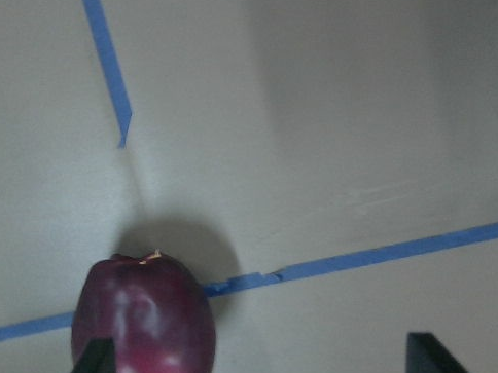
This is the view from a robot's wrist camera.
How much lateral travel brings the tool tip in line with the maroon apple located at (x=145, y=302)? I need it in centimeters. Round it.
5 centimetres left
In the approach direction, what's the distance between the fingertips and the maroon apple located at (x=145, y=302)? I need it in centimeters. Round it.
Around 9 centimetres
